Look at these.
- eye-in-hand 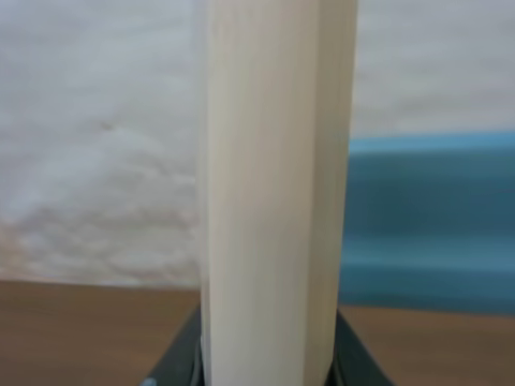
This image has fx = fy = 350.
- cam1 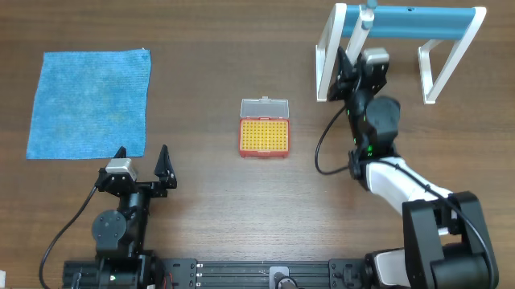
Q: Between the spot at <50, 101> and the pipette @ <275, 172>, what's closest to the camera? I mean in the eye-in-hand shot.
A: The pipette @ <275, 172>
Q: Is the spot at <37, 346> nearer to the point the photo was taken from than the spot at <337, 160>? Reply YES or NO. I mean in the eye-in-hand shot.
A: NO
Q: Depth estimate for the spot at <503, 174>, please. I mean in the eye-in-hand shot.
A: Around 38.3 centimeters
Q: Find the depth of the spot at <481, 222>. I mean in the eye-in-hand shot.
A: Around 40.2 centimeters
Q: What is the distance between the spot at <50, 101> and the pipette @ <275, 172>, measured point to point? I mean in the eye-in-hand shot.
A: Around 54.9 centimeters
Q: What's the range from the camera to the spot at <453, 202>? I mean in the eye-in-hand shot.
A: Around 40.4 centimeters
